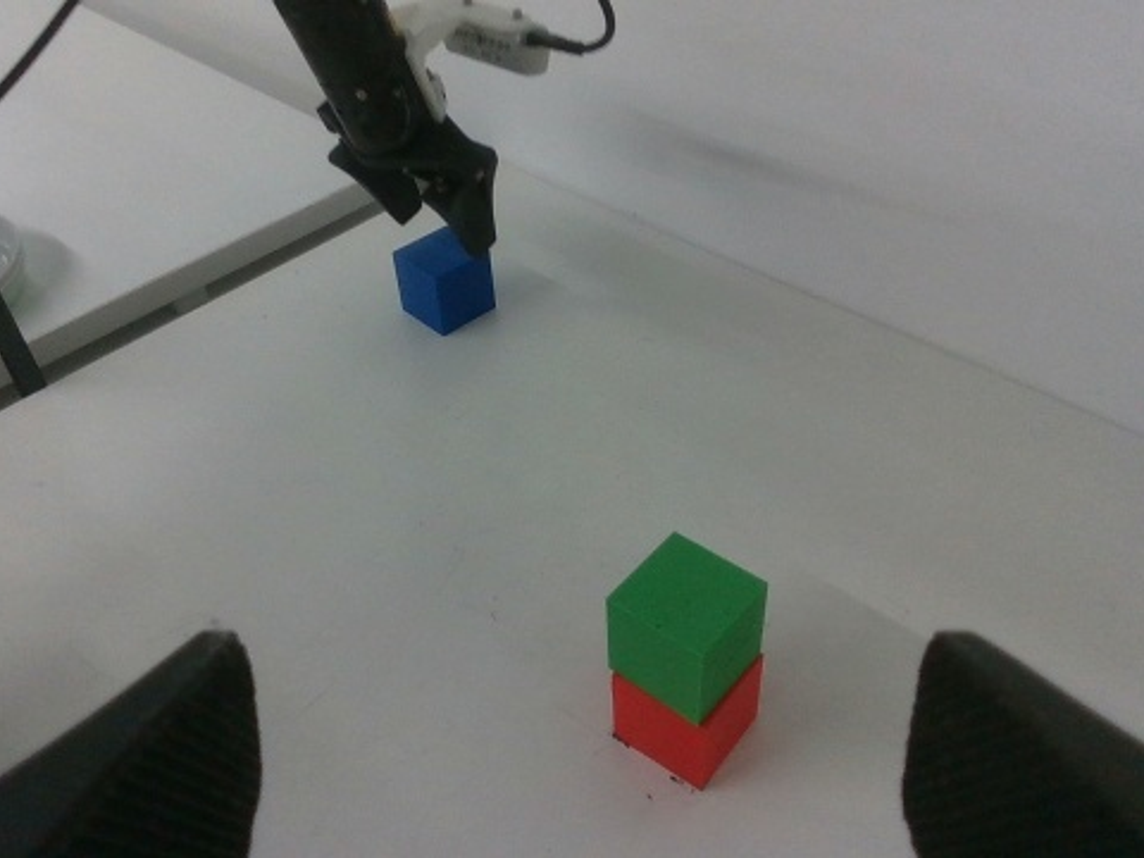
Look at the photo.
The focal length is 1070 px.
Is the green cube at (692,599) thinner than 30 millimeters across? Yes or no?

No

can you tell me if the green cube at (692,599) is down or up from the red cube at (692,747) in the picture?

Up

